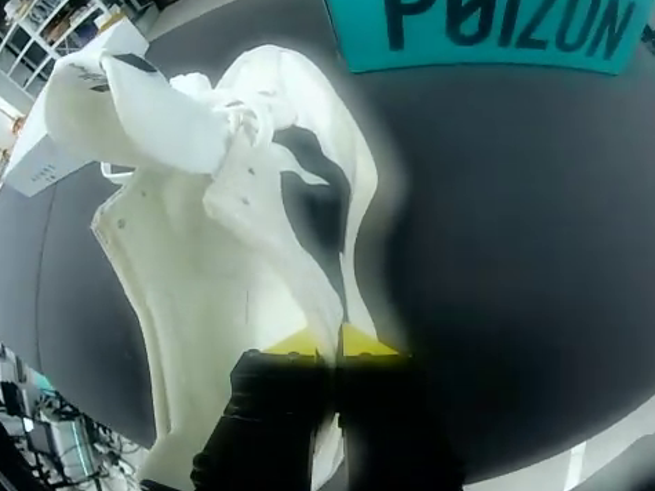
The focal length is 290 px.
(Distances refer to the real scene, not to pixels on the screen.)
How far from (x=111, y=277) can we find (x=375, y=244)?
30.9 cm

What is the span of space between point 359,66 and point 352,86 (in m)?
0.024

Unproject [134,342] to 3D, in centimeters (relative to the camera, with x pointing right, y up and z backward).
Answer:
(-20.8, -11.1, -25.3)

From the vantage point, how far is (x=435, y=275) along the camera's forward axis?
0.672ft

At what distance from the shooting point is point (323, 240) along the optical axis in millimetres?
232

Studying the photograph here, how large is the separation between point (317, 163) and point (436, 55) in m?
0.170

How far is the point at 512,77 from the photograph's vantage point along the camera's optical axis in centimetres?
22.6

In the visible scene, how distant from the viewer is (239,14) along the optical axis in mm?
363

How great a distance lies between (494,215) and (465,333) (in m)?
0.094

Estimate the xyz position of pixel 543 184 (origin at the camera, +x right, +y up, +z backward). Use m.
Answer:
(0.187, 0.048, -0.197)

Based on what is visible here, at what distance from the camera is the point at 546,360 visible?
166 millimetres

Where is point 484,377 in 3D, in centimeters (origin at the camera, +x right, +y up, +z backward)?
(11.4, -10.1, -17.7)

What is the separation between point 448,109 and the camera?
234 millimetres

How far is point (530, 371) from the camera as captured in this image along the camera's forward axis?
0.168 meters

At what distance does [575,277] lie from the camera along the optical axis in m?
0.173

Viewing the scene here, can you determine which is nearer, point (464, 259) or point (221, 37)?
point (464, 259)

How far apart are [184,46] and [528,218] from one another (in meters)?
0.559

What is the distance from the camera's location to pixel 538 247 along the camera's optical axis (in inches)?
7.41

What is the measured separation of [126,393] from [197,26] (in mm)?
589

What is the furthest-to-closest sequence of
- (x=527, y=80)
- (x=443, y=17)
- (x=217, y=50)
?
1. (x=217, y=50)
2. (x=527, y=80)
3. (x=443, y=17)

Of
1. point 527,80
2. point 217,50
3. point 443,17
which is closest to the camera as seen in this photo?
point 443,17

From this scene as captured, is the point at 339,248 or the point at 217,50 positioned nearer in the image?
the point at 339,248

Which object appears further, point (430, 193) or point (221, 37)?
point (221, 37)
